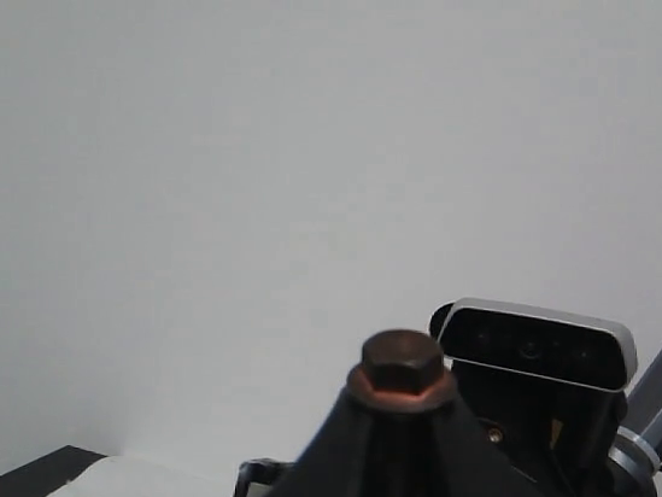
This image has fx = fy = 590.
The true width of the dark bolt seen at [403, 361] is 1.3 cm.
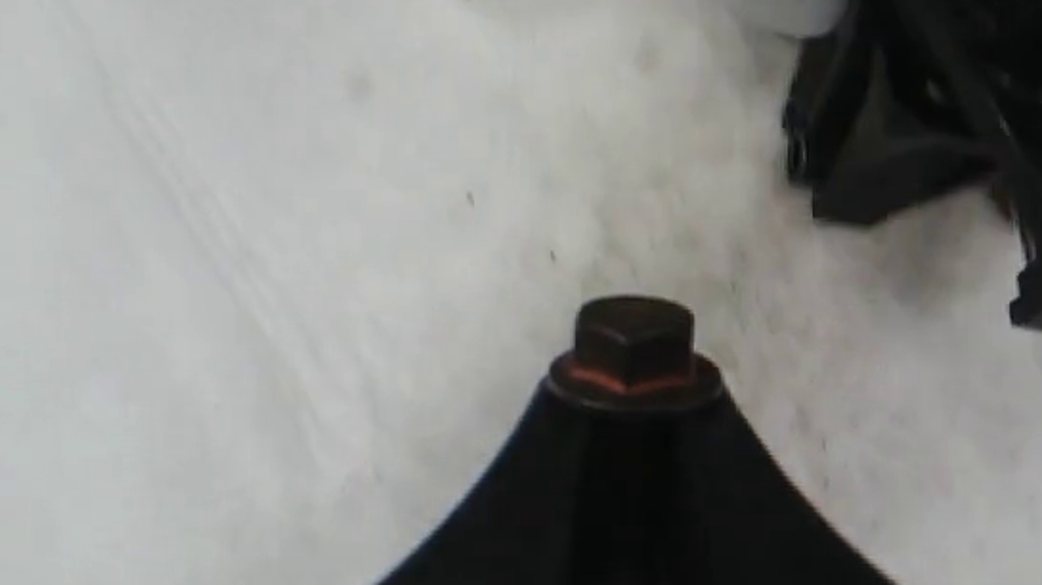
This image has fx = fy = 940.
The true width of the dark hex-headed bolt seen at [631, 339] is 1.3 cm.
